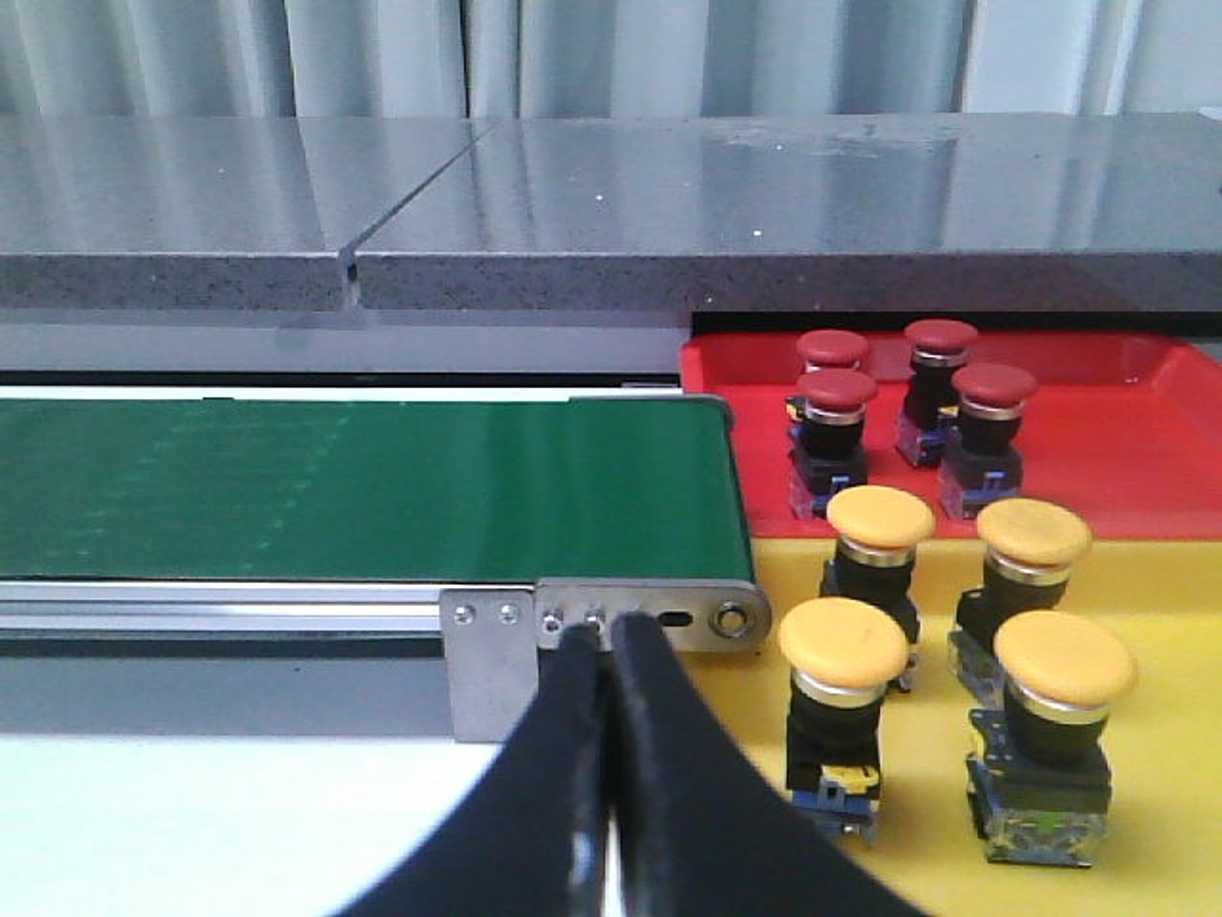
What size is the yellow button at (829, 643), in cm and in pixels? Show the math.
True span ≈ 3.7 cm
Endpoints: (779, 643), (905, 643)
Span in pixels = 905 - 779 = 126 px
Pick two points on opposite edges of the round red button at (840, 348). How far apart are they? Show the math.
True span ≈ 3.6 cm
Endpoints: (797, 345), (867, 350)
Span in pixels = √((867 - 797)² + (350 - 345)²) = 70 px
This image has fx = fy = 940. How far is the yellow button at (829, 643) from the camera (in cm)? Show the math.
Distance = focal length × true span / span in pixels = 940 × 3.7 / 126 = 27.6 cm
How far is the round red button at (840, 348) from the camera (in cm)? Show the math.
Distance = focal length × true span / span in pixels = 940 × 3.6 / 70 = 48.3 cm
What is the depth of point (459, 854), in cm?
6.9
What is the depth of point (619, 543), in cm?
34.7
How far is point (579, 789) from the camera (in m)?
0.078
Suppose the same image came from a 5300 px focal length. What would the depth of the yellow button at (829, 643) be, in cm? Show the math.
Distance = focal length × true span / span in pixels = 5300 × 3.7 / 126 = 155.6 cm
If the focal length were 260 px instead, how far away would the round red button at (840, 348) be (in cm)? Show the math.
Distance = focal length × true span / span in pixels = 260 × 3.6 / 70 = 13.4 cm
